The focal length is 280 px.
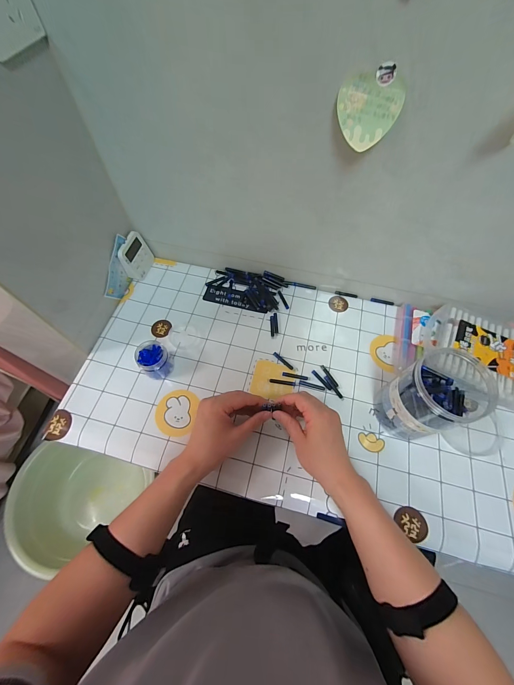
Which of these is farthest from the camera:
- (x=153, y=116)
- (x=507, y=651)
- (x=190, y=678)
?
(x=507, y=651)

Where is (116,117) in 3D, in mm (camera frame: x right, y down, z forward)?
(-208, -333, 411)

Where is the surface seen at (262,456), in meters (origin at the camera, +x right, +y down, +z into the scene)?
(0.009, 0.185, 0.452)

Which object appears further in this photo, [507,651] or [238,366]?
[507,651]

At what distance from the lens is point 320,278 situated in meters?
0.593

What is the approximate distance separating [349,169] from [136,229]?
42.7cm

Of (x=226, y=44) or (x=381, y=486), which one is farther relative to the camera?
(x=381, y=486)

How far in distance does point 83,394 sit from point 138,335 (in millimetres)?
140

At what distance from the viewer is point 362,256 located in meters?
0.527

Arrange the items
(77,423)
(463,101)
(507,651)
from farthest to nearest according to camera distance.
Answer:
(507,651)
(77,423)
(463,101)

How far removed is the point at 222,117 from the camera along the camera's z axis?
1.315 feet

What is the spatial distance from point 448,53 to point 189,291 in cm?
49.9

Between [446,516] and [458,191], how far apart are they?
1.547ft

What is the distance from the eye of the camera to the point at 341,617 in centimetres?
37.1

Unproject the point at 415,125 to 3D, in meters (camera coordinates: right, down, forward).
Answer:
(0.186, -0.255, 0.327)

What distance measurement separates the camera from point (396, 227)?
0.455 m

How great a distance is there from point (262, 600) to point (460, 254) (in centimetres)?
57.8

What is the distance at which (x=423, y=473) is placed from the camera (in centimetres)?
44.6

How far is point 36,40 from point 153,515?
586 mm

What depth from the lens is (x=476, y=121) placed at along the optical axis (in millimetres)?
313

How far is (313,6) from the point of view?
0.281 m

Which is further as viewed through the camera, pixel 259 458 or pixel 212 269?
pixel 212 269

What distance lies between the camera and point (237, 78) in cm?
35.7
